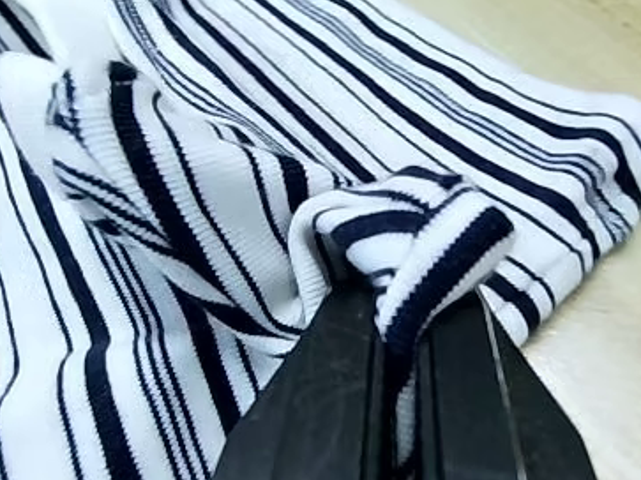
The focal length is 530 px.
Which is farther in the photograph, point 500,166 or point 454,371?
point 500,166

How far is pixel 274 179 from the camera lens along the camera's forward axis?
0.100m

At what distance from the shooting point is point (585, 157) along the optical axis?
11.9 cm

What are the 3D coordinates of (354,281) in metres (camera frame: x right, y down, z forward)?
(0.005, 0.006, 0.083)

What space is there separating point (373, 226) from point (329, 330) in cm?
1.8

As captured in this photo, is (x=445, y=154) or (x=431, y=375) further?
(x=445, y=154)

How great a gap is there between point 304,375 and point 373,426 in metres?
0.011

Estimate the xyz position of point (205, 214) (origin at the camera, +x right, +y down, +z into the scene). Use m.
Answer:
(-0.019, -0.004, 0.096)

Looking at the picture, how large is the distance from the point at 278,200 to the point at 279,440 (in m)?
0.048

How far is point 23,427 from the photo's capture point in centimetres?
10.6

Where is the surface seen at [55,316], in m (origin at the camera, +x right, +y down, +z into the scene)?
(-0.055, 0.016, 0.126)

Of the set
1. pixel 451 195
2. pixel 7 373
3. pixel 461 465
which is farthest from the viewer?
pixel 7 373

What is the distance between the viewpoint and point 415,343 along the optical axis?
0.237ft

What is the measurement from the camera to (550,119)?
0.425 ft

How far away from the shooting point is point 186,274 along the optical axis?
0.327 feet

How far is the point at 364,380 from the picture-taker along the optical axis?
6.5 centimetres

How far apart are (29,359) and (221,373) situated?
0.141ft

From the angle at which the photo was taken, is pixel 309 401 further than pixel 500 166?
No

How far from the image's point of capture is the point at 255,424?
6.4 centimetres

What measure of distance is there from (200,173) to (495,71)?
0.093 m

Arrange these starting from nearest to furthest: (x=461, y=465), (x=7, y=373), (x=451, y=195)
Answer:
(x=461, y=465)
(x=451, y=195)
(x=7, y=373)

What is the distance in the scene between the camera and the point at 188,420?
0.328ft

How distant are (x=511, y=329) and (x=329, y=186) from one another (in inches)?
1.83
